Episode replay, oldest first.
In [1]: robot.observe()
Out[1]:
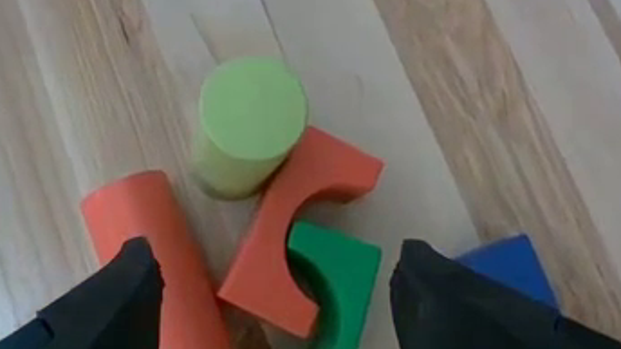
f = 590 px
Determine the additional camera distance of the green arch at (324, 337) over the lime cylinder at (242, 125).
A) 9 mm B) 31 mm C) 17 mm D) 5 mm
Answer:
B) 31 mm
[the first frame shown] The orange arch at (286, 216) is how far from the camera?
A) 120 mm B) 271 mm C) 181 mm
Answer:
C) 181 mm
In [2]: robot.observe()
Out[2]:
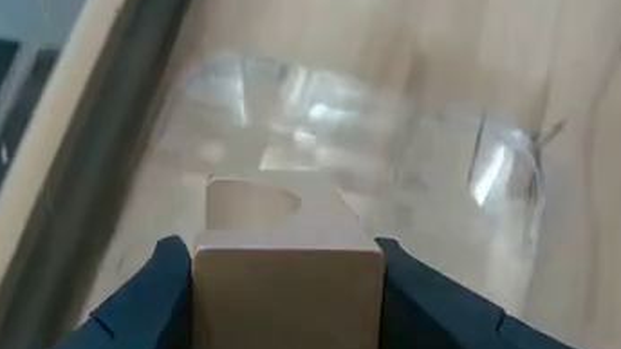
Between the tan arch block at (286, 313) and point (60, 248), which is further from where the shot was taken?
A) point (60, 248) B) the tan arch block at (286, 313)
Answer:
A) point (60, 248)
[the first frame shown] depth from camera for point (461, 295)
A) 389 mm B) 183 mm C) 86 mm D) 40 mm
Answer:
C) 86 mm
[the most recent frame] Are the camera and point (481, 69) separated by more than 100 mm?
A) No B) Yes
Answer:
B) Yes
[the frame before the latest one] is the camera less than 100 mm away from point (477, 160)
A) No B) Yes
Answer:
A) No
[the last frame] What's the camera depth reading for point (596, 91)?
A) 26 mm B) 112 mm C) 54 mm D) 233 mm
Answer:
D) 233 mm
